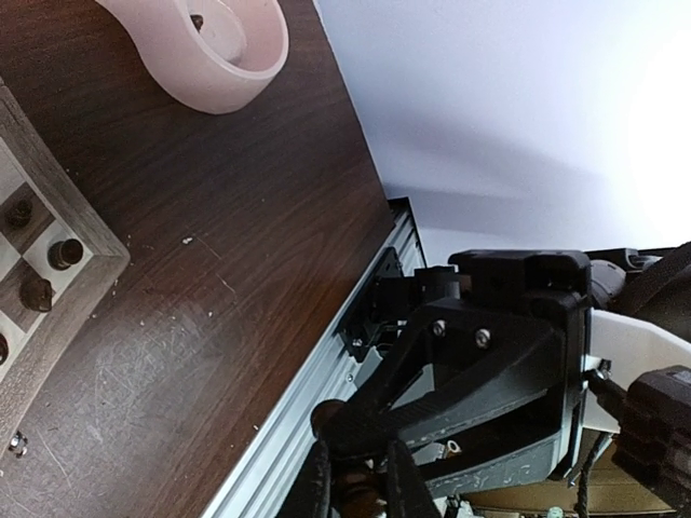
Please report the distance between the lens and the spot at pixel (x=429, y=122).
Answer: 56.0 cm.
Please report the distance between the lens and the spot at pixel (x=301, y=487).
Answer: 6.9 cm.
Please report the distance between the lens and the spot at pixel (x=450, y=53).
Answer: 48.2 cm.
Please report the distance between the lens and the spot at pixel (x=63, y=191).
Answer: 16.4 cm.
Please report the distance between the lens and the spot at pixel (x=349, y=335).
Answer: 45.4 cm.
Please report the distance between the lens and the spot at pixel (x=356, y=182).
Answer: 51.5 cm.
Give me the depth of the spot at pixel (x=360, y=172).
Answer: 52.6 cm.
Tell me how far it is between the spot at pixel (x=349, y=335) and the spot at pixel (x=63, y=191).
Answer: 35.8 cm.
